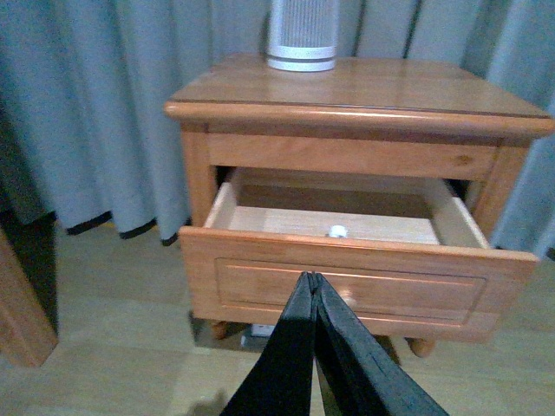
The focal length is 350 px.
Q1. How far into the scene is the point at 109,161, counting from the camera?
A. 17.3 inches
B. 32.8 inches
A1. B

Q2. Am I right that the point at 76,29 is closer to the camera than the point at 368,227, or not?
A. No
B. Yes
A2. A

Q3. The point at 493,255 or the point at 384,132: which one is nearer the camera?
A. the point at 493,255
B. the point at 384,132
A3. A

Q4. How far away from the viewer does the point at 55,200 sit?
A. 35.6 inches
B. 62.5 inches
C. 20.3 inches
D. 11.6 inches
A4. A

Q5. Could you work out the distance between the point at 493,255 and the point at 109,161?
A. 31.8 inches
B. 17.6 inches
A5. A

Q6. Please report the distance between the lens and the point at 51,61.
A. 30.0 inches
B. 64.9 inches
A6. A

Q7. How much is the distance from the point at 76,29 to the point at 55,200?
A. 17.5 inches
B. 8.0 inches
C. 38.2 inches
D. 83.4 inches
A7. A

